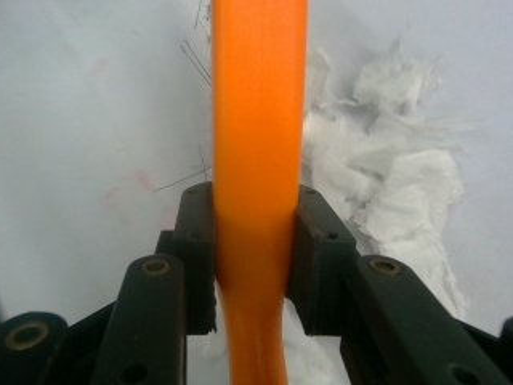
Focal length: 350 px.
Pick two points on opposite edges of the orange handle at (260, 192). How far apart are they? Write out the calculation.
Physical size: about 2.1 cm
Edges: (215, 192), (297, 192)
Apparent size = 297 - 215 = 82 px
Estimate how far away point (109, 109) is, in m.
0.208
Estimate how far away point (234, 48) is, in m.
0.080
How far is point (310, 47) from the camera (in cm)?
20.1
